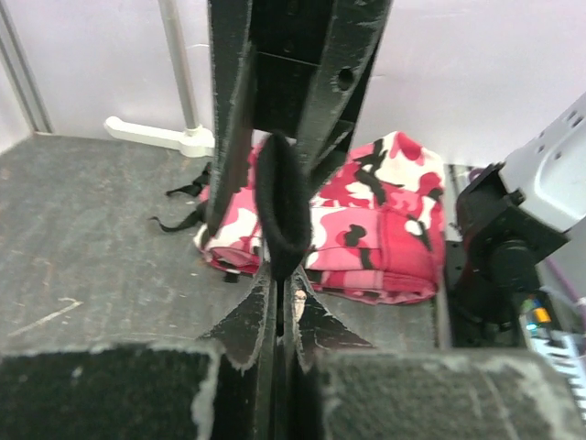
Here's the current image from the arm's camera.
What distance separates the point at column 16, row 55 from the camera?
0.682 meters
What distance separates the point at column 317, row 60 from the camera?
0.187 meters
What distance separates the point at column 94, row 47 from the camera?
0.660 meters
